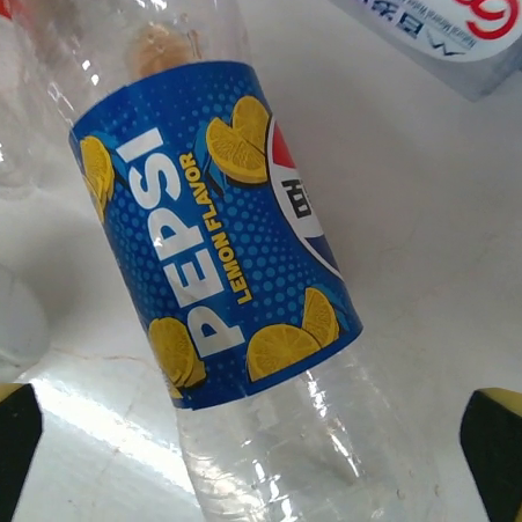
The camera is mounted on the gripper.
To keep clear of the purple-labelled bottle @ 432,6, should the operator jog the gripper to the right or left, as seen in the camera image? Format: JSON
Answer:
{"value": "left"}
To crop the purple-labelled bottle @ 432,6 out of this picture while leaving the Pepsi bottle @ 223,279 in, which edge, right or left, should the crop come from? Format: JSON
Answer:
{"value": "right"}
